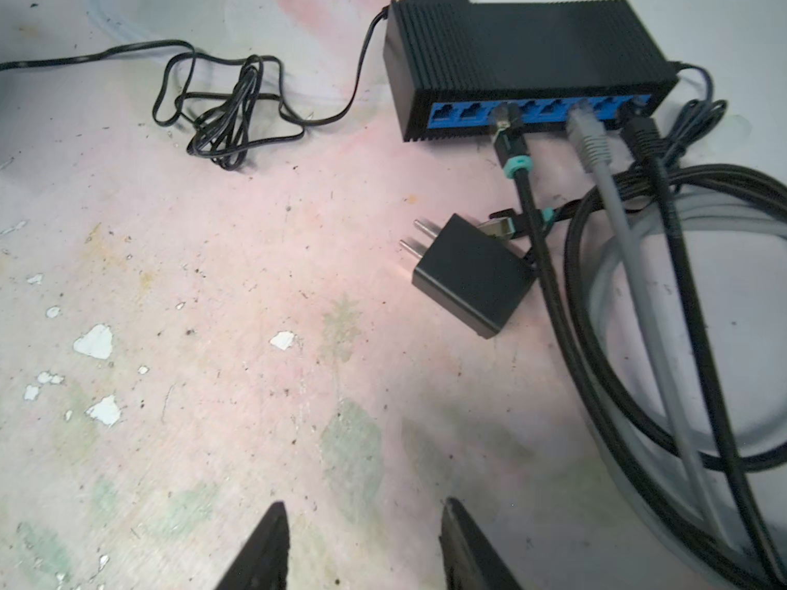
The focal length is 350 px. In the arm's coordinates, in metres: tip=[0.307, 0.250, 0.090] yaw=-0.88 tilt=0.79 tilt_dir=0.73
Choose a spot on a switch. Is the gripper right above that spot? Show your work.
Switch: pixel (527, 47)
Going straight down, the gripper lands at: (362, 486)
Gap right in the picture ≈ 0.086 m
Gap up in the picture ≈ 0.199 m
Picture right, in the arm's axes = (cos(yaw), sin(yaw)) = (cos(-0.88), sin(-0.88)) = (0.637, -0.771)
Picture up, in the arm's axes = (-sin(yaw), cos(yaw)) = (0.771, 0.637)
Move = gap right · picture right + gap up · picture up = 0.086 · (0.637, -0.771) + 0.199 · (0.771, 0.637) = (0.208, 0.060) m
Target = tip + move = (0.307, 0.250) + (0.208, 0.060) = (0.515, 0.310) m
Length of the move = √(0.208² + 0.060²) = 0.216 m
Lined up (within 0.02 m)? 0.216 ≥ 0.02, so no
